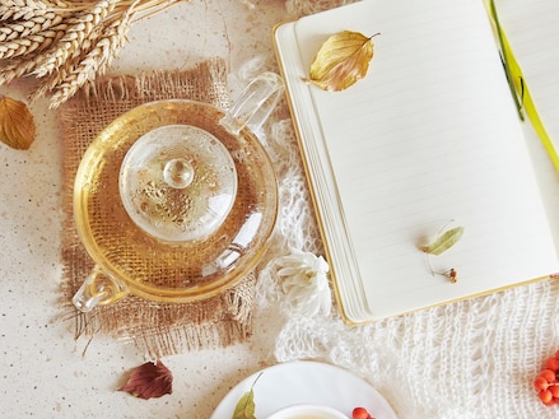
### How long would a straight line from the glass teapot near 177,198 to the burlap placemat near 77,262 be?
9.4 cm

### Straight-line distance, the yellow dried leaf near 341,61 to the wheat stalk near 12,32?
22.6 cm

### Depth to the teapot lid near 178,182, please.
72.9 cm

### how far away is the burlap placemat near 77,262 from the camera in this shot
77.5 cm

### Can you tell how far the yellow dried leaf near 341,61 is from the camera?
75.5 cm

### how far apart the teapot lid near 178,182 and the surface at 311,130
10.5 cm

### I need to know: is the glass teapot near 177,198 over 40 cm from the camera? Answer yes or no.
Yes

